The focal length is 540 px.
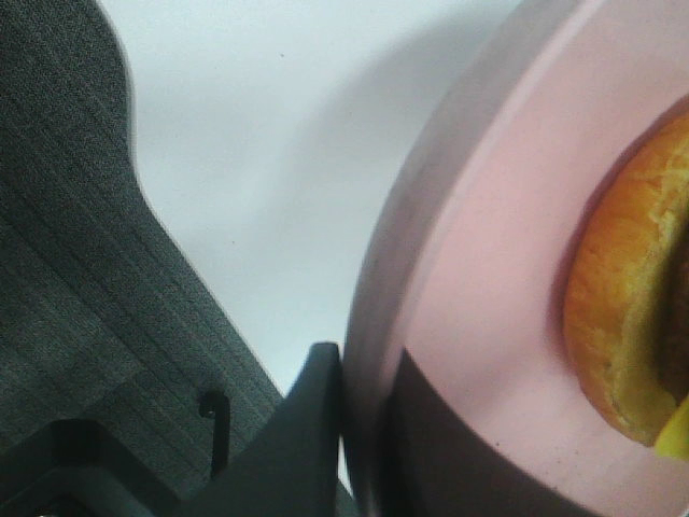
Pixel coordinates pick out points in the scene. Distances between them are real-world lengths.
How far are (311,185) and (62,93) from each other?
637 millimetres

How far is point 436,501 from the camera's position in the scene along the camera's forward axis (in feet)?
0.206

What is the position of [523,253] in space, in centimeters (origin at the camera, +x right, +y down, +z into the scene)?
(4.5, 0.4, 13.6)

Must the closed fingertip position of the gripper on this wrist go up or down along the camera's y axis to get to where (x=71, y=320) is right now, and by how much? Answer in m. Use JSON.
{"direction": "down", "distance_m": 0.096}

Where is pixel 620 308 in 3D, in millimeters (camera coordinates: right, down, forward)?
(69, 17, 135)

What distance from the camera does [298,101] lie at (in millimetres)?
209

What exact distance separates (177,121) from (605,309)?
5.93 inches

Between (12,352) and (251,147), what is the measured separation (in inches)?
31.84

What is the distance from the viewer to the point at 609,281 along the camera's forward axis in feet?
0.451

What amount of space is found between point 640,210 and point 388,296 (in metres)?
0.085

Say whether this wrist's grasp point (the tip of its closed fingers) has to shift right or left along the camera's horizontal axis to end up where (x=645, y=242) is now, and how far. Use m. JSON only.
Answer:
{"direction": "right", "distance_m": 0.073}

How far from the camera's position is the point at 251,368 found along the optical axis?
1.003m

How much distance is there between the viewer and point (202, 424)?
3.290ft

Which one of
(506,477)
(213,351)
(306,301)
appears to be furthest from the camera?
(213,351)

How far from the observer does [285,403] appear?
0.285ft

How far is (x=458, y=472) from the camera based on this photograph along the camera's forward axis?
7.1 centimetres

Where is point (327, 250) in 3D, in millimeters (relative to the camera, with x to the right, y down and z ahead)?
(-8, 5, 240)

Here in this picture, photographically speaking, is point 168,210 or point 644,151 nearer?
point 644,151

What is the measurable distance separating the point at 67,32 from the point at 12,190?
0.745ft

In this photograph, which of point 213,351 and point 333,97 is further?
point 213,351

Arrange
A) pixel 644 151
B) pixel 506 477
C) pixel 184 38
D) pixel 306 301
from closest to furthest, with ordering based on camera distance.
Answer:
pixel 506 477 → pixel 644 151 → pixel 184 38 → pixel 306 301

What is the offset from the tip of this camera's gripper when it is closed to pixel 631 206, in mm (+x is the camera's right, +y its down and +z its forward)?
(72, -39, 17)

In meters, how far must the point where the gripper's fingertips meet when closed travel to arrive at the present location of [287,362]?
0.140

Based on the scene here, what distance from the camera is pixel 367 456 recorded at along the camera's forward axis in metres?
0.094

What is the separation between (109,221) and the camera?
31.79 inches

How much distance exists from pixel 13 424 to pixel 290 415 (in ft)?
3.278

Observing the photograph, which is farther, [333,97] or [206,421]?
[206,421]
